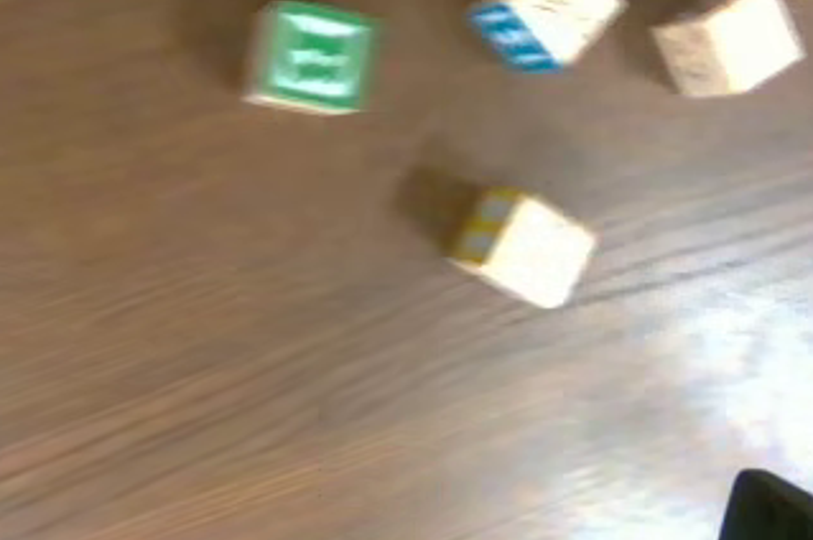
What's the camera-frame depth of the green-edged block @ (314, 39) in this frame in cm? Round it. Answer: 25 centimetres
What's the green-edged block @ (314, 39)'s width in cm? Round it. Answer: 4 centimetres
